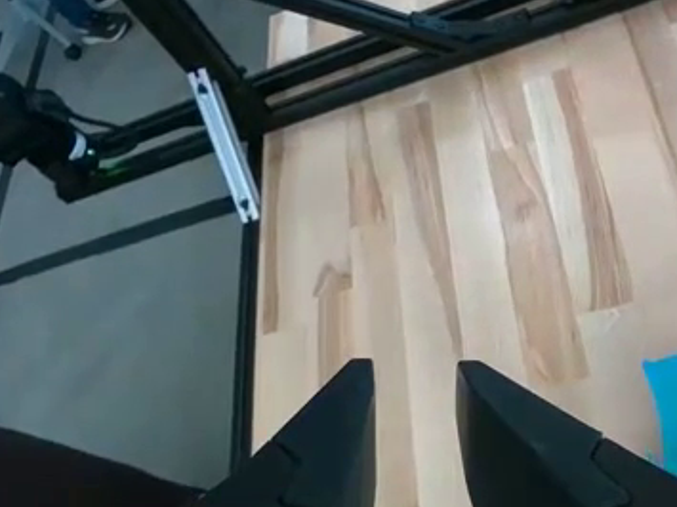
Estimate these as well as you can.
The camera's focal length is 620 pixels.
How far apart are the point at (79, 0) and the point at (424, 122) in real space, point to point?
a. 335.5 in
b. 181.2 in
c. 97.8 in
c. 97.8 in
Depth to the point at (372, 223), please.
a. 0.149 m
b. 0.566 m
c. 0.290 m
b. 0.566 m
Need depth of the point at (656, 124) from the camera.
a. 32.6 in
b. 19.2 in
b. 19.2 in
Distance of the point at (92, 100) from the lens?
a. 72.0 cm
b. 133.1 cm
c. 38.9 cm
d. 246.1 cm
d. 246.1 cm
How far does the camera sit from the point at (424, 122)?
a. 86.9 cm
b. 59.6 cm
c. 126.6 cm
b. 59.6 cm
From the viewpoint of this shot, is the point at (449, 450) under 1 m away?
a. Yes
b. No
a. Yes
